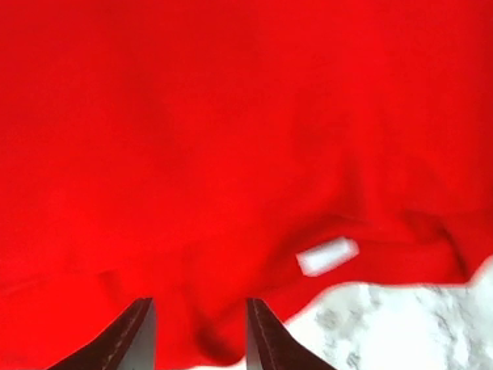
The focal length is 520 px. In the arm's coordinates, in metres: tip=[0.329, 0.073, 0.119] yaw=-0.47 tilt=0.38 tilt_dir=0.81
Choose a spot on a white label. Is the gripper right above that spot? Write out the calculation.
White label: at (325, 255)
Spot straight below the gripper: (181, 180)
Gap right in the image ~ 0.070 m
Gap up in the image ~ -0.042 m
Image right, in the arm's axes = (cos(yaw), sin(yaw)) = (cos(-0.47), sin(-0.47)) = (0.892, -0.453)
Image up, in the arm's axes = (-sin(yaw), cos(yaw)) = (0.453, 0.892)
Move = gap right * image right + gap up * image up = 0.070 * (0.892, -0.453) + (-0.042) * (0.453, 0.892) = (0.043, -0.069) m
Target = tip + move = (0.329, 0.073) + (0.043, -0.069) = (0.372, 0.004) m
Length of the move = sqrt(0.043**2 + (-0.069)**2) = 0.081 m
Lined up (within 0.02 m)? 0.081 >= 0.02, so no
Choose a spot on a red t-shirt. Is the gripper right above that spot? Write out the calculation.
Red t-shirt: at (125, 122)
Spot straight below the gripper: (181, 180)
Gap right in the image ~ -0.023 m
Gap up in the image ~ 0.028 m
Image right, in the arm's axes = (cos(yaw), sin(yaw)) = (cos(-0.47), sin(-0.47)) = (0.892, -0.453)
Image up, in the arm's axes = (-sin(yaw), cos(yaw)) = (0.453, 0.892)
Move = gap right * image right + gap up * image up = -0.023 * (0.892, -0.453) + 0.028 * (0.453, 0.892) = (-0.008, 0.035) m
Target = tip + move = (0.329, 0.073) + (-0.008, 0.035) = (0.321, 0.108) m
Length of the move = sqrt((-0.008)**2 + 0.035**2) = 0.036 m
Lined up (within 0.02 m)? 0.036 >= 0.02, so no
